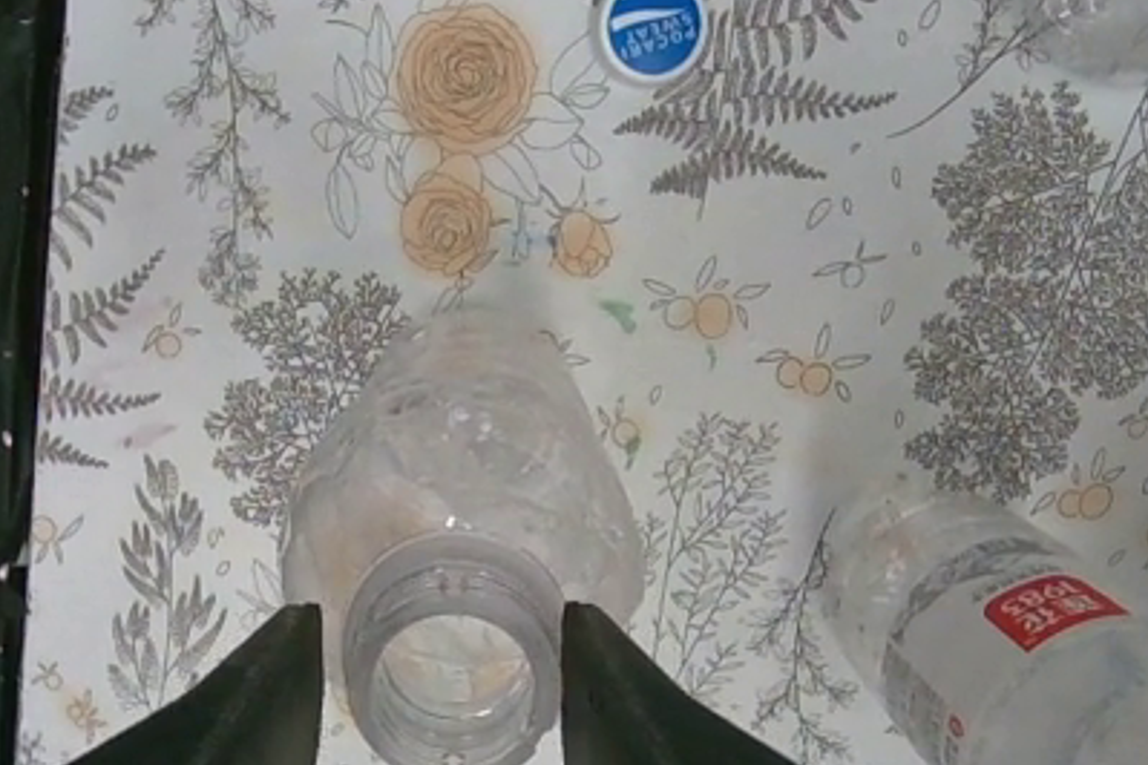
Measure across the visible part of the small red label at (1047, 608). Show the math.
Real size ~ 2.3 cm
Opposite edges: (999, 627), (1096, 590)
Size in the image = sqrt((1096 - 999)**2 + (627 - 590)**2) = 104 px
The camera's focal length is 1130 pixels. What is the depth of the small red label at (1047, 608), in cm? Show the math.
Distance = focal length * real size / size in the image = 1130 * 2.3 / 104 = 25.0 cm
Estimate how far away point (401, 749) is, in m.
0.149
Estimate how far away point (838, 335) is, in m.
0.333
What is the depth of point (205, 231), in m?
0.330
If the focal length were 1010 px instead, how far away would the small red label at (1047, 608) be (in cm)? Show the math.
Distance = focal length * real size / size in the image = 1010 * 2.3 / 104 = 22.3 cm
